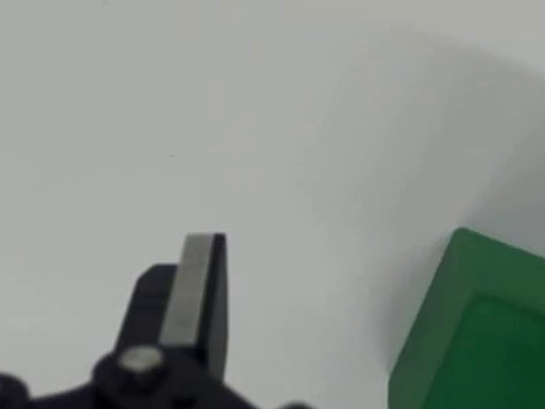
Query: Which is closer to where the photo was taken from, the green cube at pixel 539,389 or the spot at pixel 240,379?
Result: The green cube at pixel 539,389
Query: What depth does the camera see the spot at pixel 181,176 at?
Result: 24.1 cm
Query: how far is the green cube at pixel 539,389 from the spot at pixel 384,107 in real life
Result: 8.0 cm
